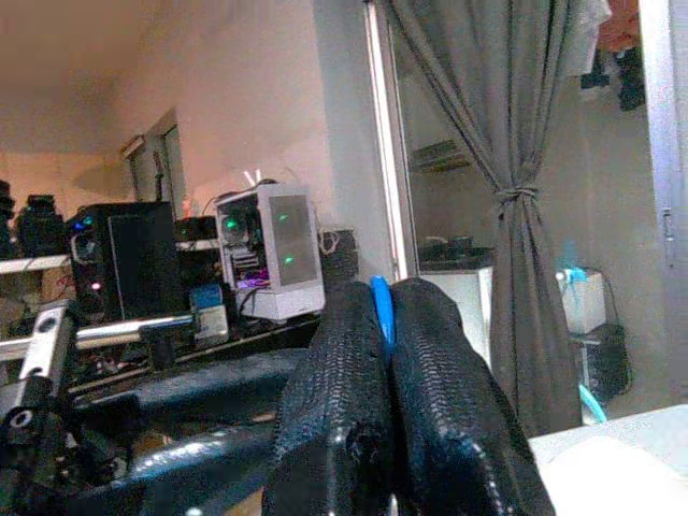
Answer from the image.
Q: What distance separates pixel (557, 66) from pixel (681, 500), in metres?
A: Best guess: 1.093 m.
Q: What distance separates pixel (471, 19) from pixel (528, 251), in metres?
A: Best guess: 0.715 m.
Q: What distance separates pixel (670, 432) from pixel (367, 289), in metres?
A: Best guess: 0.544 m.
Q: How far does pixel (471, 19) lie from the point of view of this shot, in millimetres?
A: Approximately 1294 mm.
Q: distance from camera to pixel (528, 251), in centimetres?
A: 122.6 cm, roughly.
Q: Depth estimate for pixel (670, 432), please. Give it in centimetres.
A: Maybe 46.4 cm.
